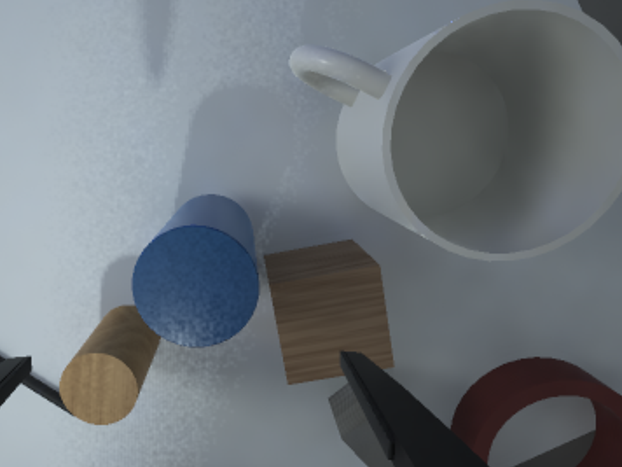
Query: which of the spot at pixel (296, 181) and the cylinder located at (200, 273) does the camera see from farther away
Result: the spot at pixel (296, 181)
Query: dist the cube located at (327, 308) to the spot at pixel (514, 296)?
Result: 12.5cm
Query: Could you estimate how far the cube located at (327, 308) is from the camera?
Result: 20.2cm
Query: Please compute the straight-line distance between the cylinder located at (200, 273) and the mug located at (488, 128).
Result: 17.1cm
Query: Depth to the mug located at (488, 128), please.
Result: 24.3cm
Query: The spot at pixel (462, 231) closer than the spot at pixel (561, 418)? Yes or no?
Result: yes
